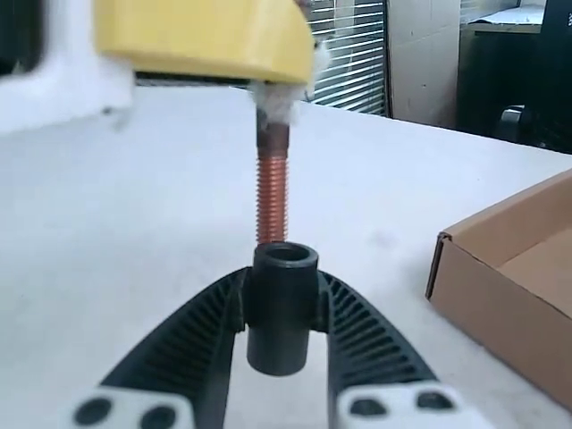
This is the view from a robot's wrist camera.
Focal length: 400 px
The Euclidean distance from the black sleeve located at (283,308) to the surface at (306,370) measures 0.07 m.
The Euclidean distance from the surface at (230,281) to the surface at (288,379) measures 0.08 m.
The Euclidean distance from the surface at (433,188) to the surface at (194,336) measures 0.26 m.
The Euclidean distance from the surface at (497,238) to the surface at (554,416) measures 0.09 m.
